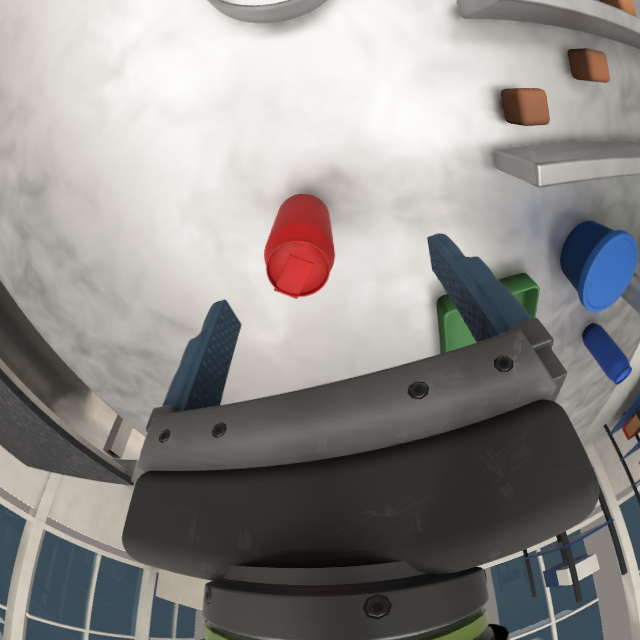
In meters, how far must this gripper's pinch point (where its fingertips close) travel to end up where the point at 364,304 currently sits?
0.13

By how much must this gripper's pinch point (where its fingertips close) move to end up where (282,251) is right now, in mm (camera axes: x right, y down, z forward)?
(-23, -15, -7)

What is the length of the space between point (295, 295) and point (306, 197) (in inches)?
3.14

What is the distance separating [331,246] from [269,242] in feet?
0.11

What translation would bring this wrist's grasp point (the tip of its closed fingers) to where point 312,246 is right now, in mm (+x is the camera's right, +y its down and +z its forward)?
(-7, -17, -8)

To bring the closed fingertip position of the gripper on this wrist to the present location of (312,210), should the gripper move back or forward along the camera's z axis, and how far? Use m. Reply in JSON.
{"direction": "forward", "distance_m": 0.020}

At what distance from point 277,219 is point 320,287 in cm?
5.4

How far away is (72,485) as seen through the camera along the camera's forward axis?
2.62 m

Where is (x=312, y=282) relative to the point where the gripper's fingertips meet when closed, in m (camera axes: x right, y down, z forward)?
(-0.008, -0.001, 0.005)

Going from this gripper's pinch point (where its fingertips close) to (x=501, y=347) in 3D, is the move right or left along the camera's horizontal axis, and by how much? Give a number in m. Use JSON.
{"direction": "right", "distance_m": 0.039}

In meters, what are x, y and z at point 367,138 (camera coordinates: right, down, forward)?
(0.035, -0.133, 0.186)

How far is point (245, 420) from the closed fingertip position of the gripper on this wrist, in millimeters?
97

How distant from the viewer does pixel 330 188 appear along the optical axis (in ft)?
0.69

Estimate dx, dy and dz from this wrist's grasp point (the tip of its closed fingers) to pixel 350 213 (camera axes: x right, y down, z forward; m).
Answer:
(0.021, -0.065, 0.071)

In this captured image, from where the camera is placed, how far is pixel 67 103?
13.8cm

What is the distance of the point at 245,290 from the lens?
10.55 inches

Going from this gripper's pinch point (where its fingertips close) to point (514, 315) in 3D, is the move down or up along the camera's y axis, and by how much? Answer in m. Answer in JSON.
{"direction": "down", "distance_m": 0.018}

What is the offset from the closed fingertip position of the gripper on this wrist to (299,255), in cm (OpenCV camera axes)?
(-1.4, -1.3, -0.5)

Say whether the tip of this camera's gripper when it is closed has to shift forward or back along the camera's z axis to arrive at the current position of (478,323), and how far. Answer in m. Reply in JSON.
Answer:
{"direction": "back", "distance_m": 0.060}

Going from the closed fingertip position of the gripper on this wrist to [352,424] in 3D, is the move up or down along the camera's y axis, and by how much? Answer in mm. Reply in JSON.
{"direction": "down", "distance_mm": 42}
